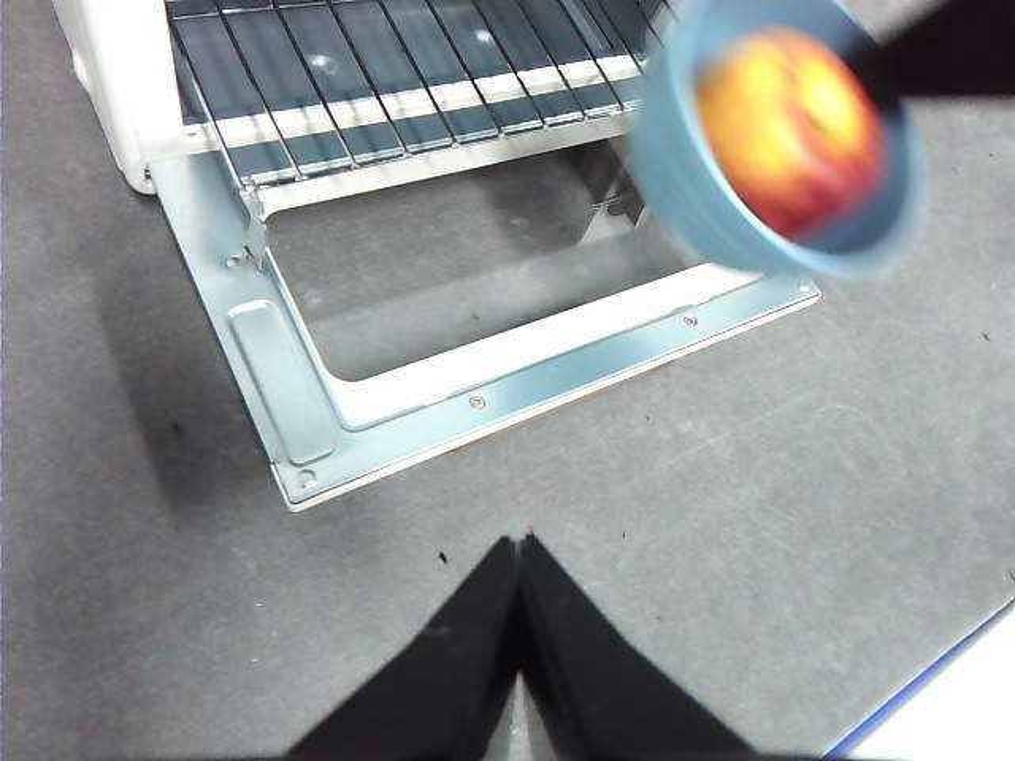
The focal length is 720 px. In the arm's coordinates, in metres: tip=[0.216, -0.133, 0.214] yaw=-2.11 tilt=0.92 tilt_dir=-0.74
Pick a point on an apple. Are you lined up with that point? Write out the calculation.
Apple: pixel (790, 122)
Where the gripper would land if lowered vertically: (400, 702)
Error right in the image ≈ 0.099 m
Error up in the image ≈ 0.163 m
Image right, in the arm's axes = (cos(yaw), sin(yaw)) = (cos(-2.11), sin(-2.11)) = (-0.513, -0.858)
Image up, in the arm's axes = (-sin(yaw), cos(yaw)) = (0.858, -0.513)
Move = error right × image right + error up × image up = 0.099 × (-0.513, -0.858) + 0.163 × (0.858, -0.513) = (0.089, -0.169) m
New position = tip + move = (0.216, -0.133) + (0.089, -0.169) = (0.305, -0.302) m
Distance to move = √(0.089² + (-0.169)²) = 0.191 m
Lined up (within 0.02 m)? 0.191 ≥ 0.02, so no
